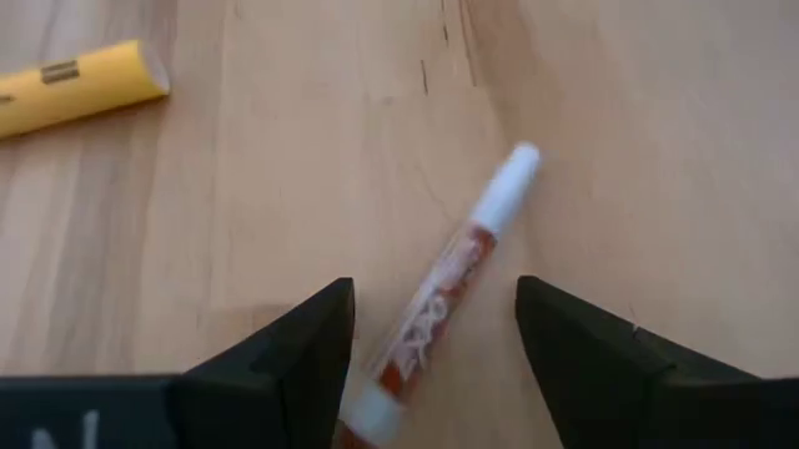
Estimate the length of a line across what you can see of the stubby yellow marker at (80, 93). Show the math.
Actual size ≈ 1.8 cm
Opposite edges: (71, 58), (86, 116)
Size in pixels = √((86 - 71)² + (116 - 58)²) = 60 px
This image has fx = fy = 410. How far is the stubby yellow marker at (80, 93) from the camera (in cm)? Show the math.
Depth = focal length × actual size / size in pixels = 410 × 1.8 / 60 = 12.3 cm
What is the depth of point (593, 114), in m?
0.13
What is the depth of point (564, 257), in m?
0.12
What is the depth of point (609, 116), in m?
0.13
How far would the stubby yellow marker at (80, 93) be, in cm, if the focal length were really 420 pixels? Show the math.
Depth = focal length × actual size / size in pixels = 420 × 1.8 / 60 = 12.6 cm
